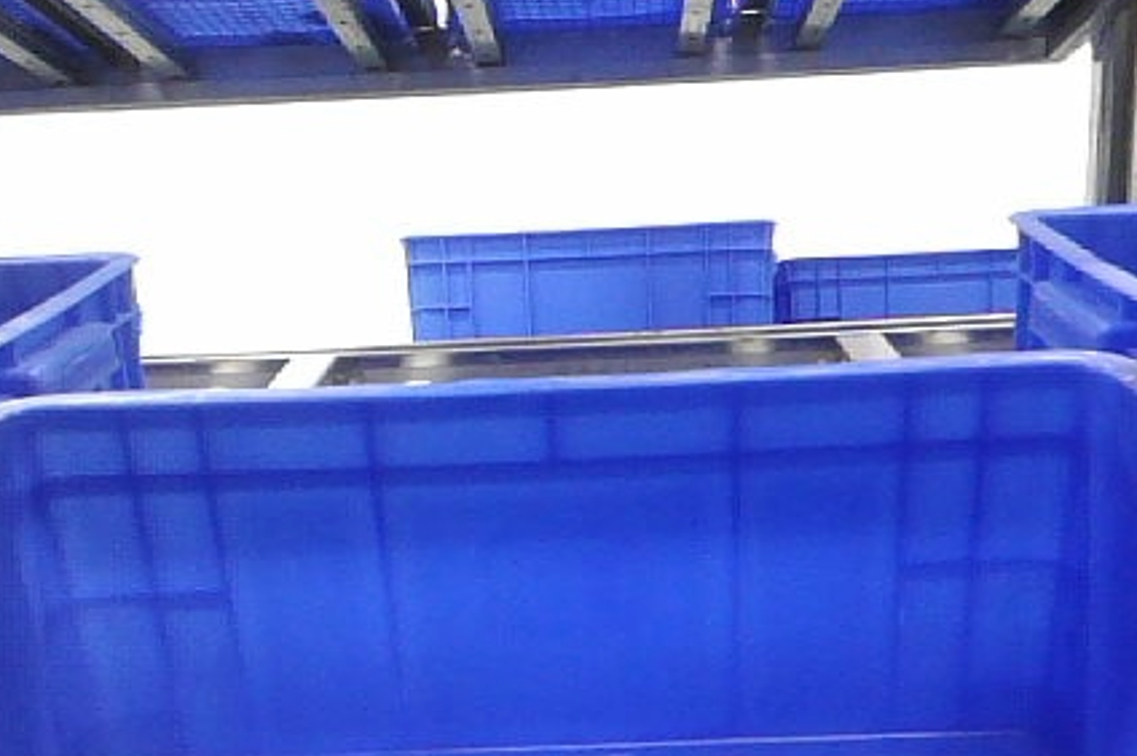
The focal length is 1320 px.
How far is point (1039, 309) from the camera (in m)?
0.735
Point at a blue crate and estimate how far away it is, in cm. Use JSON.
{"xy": [693, 274], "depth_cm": 154.4}
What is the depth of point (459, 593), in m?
0.529
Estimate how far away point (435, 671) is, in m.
0.544
